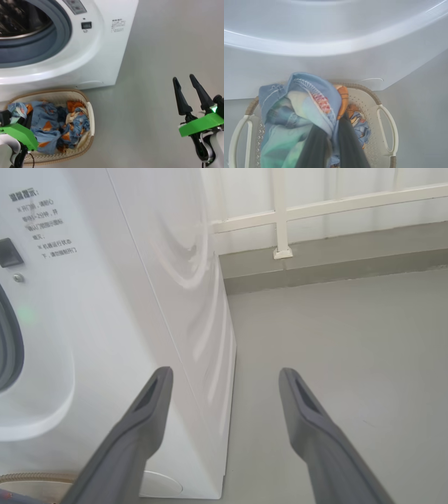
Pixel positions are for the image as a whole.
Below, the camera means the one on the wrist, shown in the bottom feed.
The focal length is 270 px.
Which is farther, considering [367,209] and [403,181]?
[367,209]

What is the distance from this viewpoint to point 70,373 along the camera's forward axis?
0.29 m

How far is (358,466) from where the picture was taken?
64 millimetres

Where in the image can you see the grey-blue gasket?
(5, 353)

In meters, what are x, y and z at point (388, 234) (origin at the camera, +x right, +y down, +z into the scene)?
(0.664, -0.409, 1.110)

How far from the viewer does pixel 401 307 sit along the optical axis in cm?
82.8

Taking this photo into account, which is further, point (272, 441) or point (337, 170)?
point (337, 170)

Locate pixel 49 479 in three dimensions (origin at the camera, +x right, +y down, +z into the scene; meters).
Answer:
(-0.291, 0.239, 0.417)

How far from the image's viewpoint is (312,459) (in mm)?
74

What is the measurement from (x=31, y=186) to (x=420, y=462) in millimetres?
642

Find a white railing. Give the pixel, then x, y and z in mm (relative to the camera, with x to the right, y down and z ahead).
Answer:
[363,201], at (512, -494, 1017)

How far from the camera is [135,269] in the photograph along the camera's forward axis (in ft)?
0.80

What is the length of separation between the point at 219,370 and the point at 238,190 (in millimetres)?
831

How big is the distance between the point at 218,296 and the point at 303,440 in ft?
1.79

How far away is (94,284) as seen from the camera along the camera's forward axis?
21.5 cm

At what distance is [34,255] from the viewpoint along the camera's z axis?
0.20m

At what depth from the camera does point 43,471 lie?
43.8 cm

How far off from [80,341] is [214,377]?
282 mm

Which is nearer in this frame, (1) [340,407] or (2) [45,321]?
(2) [45,321]
